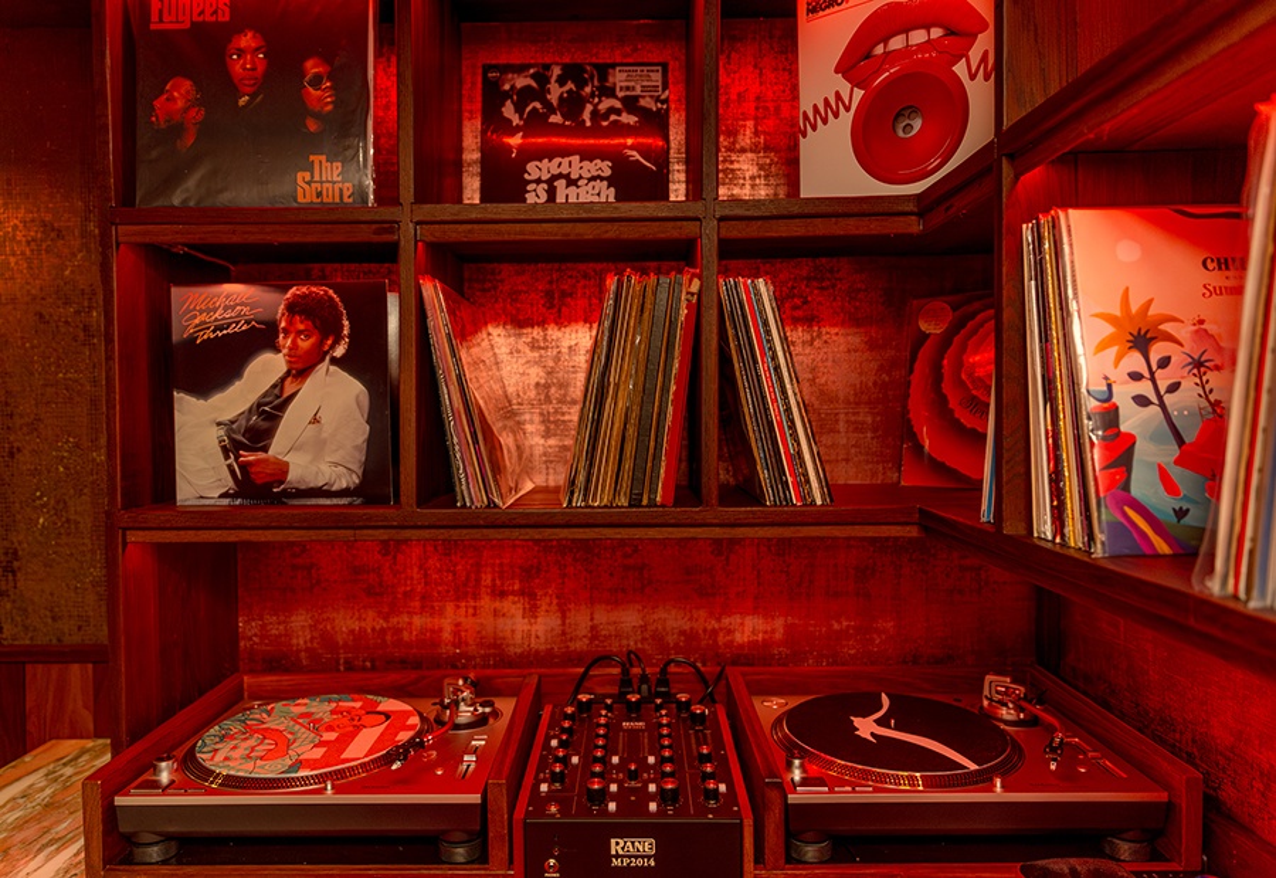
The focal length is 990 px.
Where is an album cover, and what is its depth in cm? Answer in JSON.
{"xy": [1153, 363], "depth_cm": 94.8}
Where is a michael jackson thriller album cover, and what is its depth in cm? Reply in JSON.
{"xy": [284, 392], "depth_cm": 133.5}
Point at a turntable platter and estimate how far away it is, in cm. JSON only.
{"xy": [896, 741], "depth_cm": 125.4}
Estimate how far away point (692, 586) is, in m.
1.590
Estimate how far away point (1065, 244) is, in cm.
97.7
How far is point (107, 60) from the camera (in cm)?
128.6
